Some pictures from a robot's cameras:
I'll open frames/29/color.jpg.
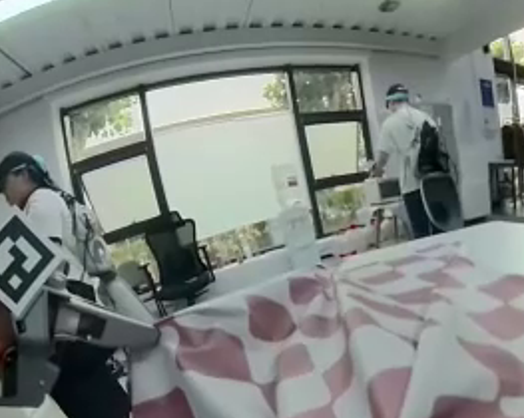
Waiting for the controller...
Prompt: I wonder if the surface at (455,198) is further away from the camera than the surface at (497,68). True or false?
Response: false

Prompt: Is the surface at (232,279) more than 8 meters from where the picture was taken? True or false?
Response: false

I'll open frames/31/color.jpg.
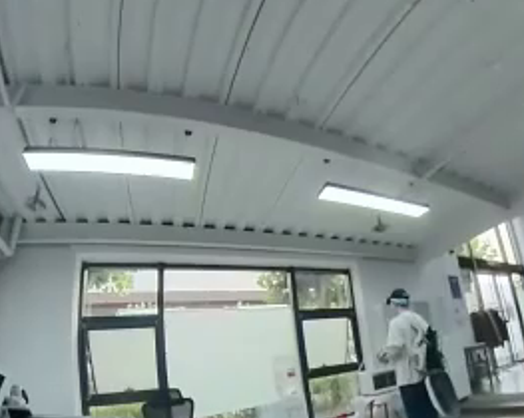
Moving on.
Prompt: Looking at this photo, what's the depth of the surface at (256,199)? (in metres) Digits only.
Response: 3.38

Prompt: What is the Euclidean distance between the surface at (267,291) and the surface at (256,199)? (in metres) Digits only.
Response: 1.36

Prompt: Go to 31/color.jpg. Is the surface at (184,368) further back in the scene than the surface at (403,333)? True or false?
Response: true

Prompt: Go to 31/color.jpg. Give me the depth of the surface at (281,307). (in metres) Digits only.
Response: 3.98

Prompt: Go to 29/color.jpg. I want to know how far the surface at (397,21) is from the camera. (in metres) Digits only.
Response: 3.36

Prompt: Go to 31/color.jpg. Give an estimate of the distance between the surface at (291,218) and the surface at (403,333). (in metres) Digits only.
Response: 1.99

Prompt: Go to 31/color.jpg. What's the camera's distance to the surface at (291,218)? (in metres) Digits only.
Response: 3.74

